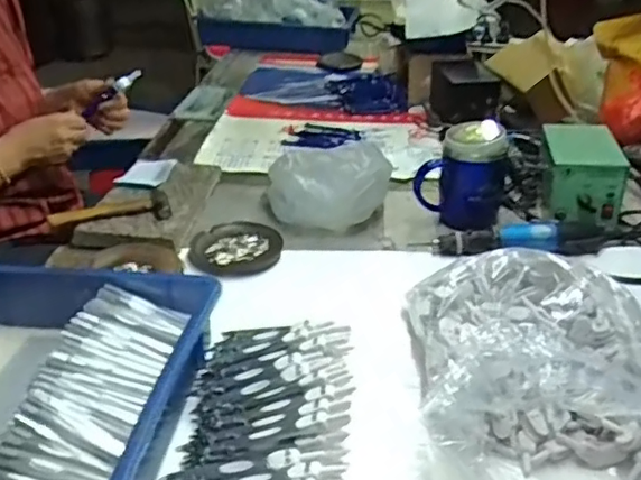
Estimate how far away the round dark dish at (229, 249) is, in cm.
87.8
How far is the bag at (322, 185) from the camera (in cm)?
100.4
